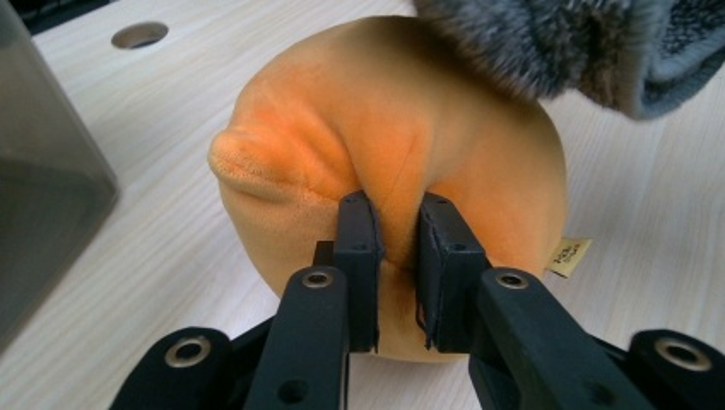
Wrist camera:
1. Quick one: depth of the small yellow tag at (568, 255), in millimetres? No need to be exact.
About 187 millimeters from the camera.
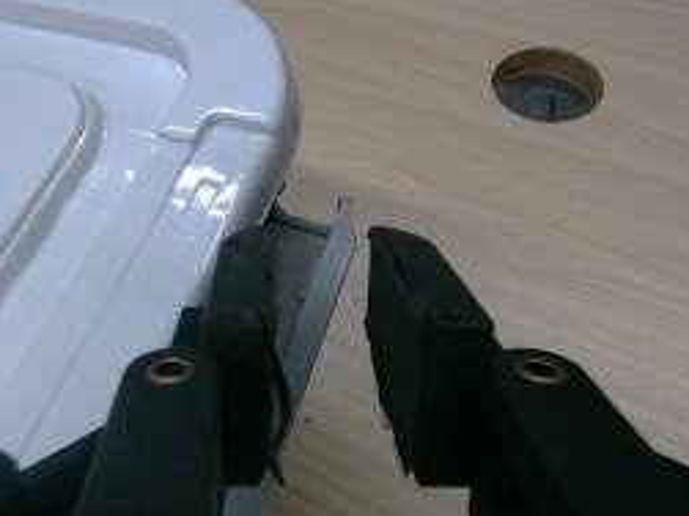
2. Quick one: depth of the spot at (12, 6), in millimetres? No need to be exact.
About 159 millimeters from the camera.
